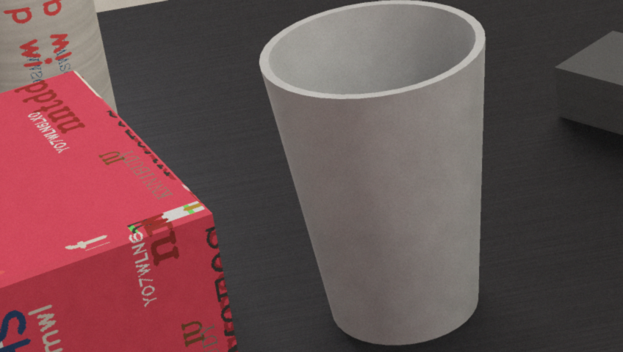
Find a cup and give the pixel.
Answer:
(386, 160)

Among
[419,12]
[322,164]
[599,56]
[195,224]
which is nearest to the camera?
[195,224]

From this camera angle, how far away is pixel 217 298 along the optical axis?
0.283 metres

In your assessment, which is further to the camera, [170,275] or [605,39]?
[605,39]

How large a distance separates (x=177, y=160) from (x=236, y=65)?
0.294ft

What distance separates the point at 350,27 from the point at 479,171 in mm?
68

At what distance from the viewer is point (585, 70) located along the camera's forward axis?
0.699 meters

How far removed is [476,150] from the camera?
0.565m

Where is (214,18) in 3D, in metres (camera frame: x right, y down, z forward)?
(-0.048, -0.077, 0.853)

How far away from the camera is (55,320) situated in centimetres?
27.1

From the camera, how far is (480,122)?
0.563 meters

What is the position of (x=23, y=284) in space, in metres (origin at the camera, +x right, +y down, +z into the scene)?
(-0.044, 0.017, 0.266)

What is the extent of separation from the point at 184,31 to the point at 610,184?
10.32 inches

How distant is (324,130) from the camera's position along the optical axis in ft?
1.780

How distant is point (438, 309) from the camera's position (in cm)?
58.2

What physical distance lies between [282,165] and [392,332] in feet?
0.471

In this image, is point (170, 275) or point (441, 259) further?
point (441, 259)

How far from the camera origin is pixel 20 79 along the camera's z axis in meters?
0.689
